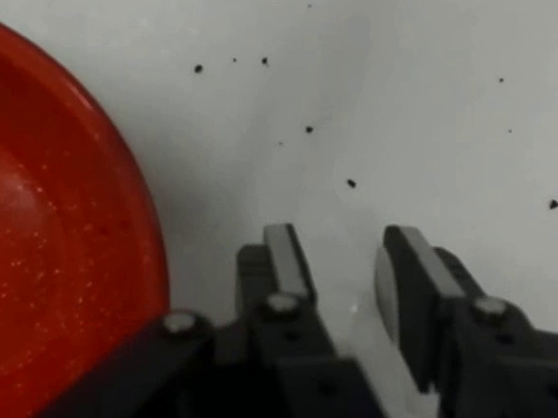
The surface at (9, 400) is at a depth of 23cm.
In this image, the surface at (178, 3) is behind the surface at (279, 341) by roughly 11cm.
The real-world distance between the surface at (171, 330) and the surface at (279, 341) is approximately 2cm.
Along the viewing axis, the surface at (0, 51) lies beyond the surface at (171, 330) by 5cm.
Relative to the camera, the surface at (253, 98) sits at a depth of 23cm.
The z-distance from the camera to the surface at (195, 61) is 23cm.
